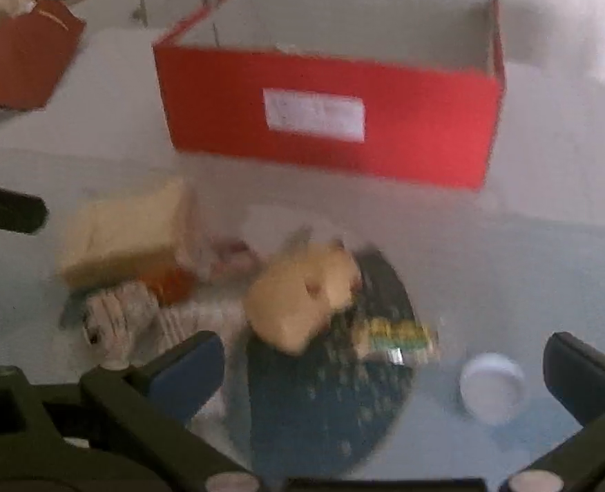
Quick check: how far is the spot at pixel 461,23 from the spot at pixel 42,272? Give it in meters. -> Around 0.471 meters, point to point.
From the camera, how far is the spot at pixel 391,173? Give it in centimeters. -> 41.4 centimeters.
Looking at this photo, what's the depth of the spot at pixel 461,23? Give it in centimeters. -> 49.4 centimeters, roughly.
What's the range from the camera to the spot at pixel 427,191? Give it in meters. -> Its depth is about 0.407 meters.
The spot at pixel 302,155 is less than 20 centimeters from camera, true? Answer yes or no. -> no
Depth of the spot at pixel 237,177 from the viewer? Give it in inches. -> Around 17.1 inches.
